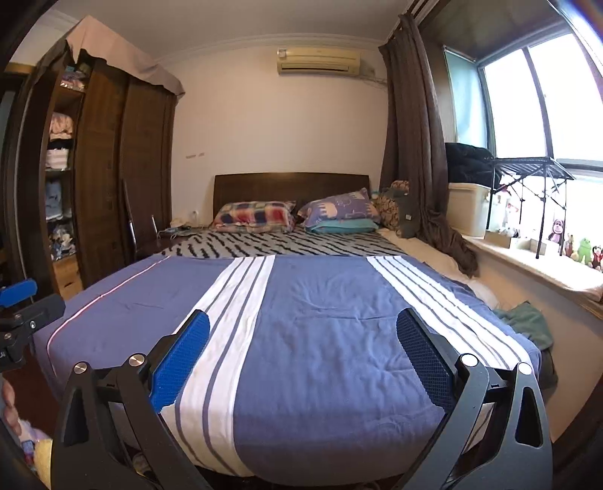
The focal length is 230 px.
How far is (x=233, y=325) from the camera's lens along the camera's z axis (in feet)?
1.755

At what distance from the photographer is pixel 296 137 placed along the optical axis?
205.2cm

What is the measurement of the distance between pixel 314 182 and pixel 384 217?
0.711m

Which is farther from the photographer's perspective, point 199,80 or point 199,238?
point 199,80

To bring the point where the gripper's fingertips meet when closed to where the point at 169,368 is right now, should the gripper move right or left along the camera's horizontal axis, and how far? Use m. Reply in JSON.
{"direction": "left", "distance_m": 0.052}

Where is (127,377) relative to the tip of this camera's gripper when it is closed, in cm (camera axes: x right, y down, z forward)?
(-6.0, 0.7, -7.6)

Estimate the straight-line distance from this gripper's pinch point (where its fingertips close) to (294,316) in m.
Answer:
0.483

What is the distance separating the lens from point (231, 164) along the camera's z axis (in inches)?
83.35

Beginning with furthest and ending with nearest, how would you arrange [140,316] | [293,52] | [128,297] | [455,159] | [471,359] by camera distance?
[293,52] → [455,159] → [128,297] → [140,316] → [471,359]

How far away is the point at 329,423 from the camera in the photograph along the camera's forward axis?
281 mm

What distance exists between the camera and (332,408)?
0.302 m

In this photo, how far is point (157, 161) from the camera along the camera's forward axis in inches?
74.61

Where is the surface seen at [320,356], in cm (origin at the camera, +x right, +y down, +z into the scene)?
(3.9, 21.3, 42.2)

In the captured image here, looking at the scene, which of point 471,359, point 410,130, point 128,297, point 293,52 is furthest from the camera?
point 293,52

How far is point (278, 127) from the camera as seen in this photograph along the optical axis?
2.033m

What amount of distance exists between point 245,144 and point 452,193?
73.19 inches

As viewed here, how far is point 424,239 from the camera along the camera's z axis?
1432 mm

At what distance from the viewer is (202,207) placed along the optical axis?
2.212 m

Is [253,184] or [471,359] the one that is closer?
[471,359]

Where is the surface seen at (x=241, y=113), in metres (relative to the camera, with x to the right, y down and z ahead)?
(-0.595, -1.349, 1.996)

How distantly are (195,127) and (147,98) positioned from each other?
0.654 meters

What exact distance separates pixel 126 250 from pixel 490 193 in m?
2.639

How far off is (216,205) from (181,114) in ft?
3.778

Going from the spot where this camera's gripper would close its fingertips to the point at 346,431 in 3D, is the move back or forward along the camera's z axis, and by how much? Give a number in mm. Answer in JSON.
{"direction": "forward", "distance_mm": 141}

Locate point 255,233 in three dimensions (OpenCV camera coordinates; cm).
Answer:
(-34.7, -11.4, 176.6)

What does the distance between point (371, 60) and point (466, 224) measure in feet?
6.507

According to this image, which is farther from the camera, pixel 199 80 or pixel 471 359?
pixel 199 80
